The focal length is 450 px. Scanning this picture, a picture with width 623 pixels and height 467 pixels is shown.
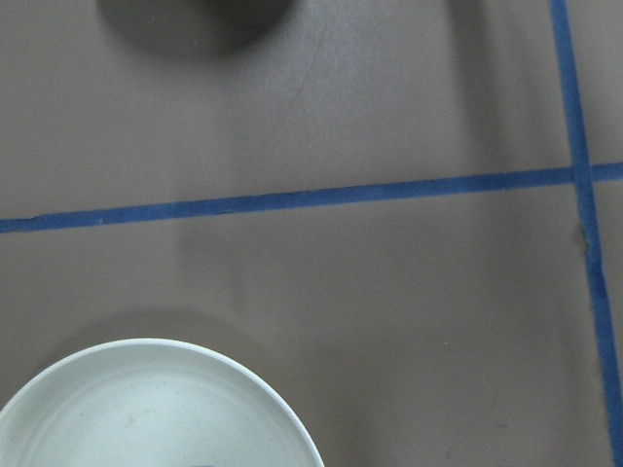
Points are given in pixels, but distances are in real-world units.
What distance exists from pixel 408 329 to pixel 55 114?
0.757ft

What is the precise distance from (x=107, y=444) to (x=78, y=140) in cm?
16.9

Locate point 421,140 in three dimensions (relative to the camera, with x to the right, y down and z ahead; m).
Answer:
(0.060, -0.050, 0.245)

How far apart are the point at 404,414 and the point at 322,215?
0.114 m

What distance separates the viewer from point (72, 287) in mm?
249

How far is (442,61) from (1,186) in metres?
0.257

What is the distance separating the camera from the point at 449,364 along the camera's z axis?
0.238 meters

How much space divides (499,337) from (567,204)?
79 mm

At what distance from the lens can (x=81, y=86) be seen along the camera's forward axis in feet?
0.838

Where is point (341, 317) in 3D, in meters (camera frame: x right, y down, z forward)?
(0.015, 0.046, 0.242)

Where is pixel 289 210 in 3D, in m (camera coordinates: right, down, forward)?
(-0.013, -0.012, 0.247)

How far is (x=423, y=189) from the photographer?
0.800ft

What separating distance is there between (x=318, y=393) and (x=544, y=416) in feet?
0.388

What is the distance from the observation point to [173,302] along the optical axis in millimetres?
246

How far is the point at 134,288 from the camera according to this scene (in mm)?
248

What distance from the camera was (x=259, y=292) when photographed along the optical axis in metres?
0.244

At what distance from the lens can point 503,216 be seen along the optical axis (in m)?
0.241

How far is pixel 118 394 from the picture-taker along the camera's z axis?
24.5 centimetres
